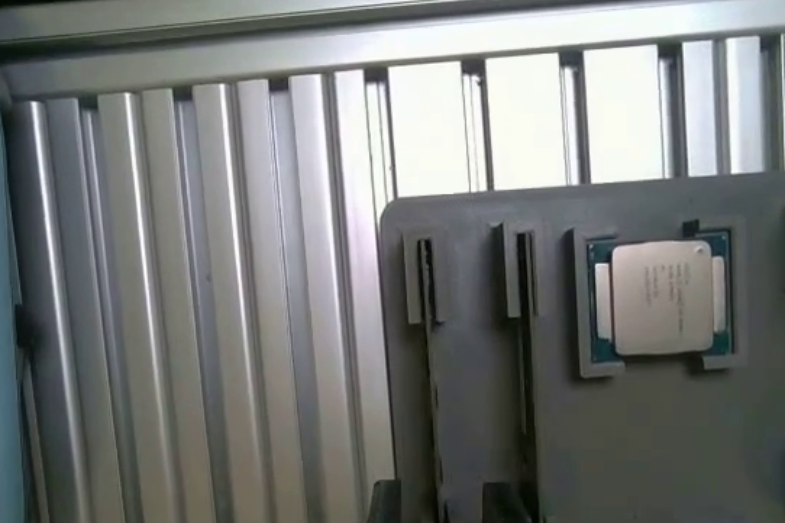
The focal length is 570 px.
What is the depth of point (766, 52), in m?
0.229
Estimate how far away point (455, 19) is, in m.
0.232
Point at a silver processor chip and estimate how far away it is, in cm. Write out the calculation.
Pixel: (661, 278)
Endpoints: (662, 242), (662, 354)
Apparent size = 354 - 242 = 112 px
True size ≈ 4.2 cm
Distance = focal length * true size / apparent size = 570 * 4.2 / 112 = 21.4 cm
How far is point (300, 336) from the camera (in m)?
0.241
